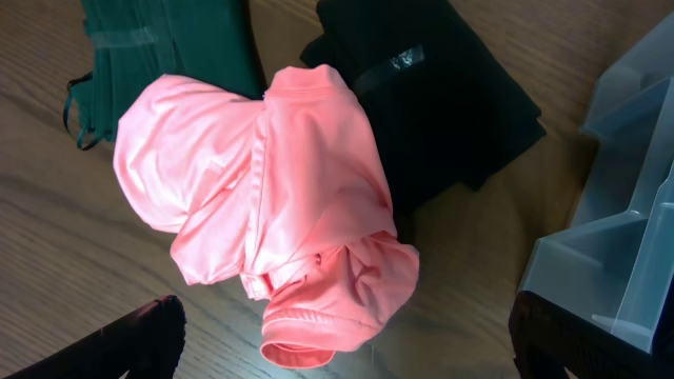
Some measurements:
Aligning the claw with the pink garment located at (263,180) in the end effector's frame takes 4.9 centimetres to the left and 2.1 centimetres down.
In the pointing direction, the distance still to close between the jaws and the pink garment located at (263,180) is 13.3 centimetres.
